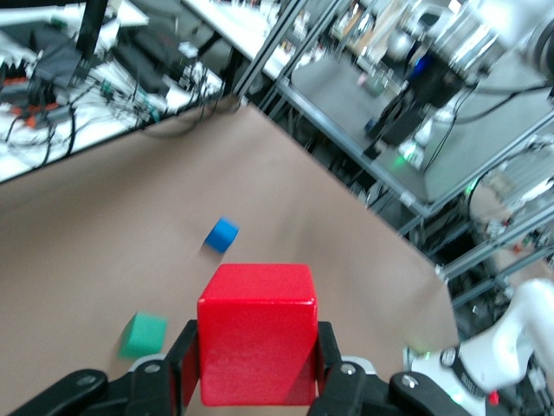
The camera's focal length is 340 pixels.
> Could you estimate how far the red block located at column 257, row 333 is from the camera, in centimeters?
Somewhere near 14.1cm.
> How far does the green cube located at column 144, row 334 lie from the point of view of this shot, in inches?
Close to 19.5in.
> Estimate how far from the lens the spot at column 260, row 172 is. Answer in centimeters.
The depth is 109.1cm.
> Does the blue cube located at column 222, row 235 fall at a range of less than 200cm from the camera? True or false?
true
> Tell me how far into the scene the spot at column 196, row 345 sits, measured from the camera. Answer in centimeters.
It's roughly 14.4cm from the lens.
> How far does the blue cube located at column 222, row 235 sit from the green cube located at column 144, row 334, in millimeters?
Straight line: 278mm.
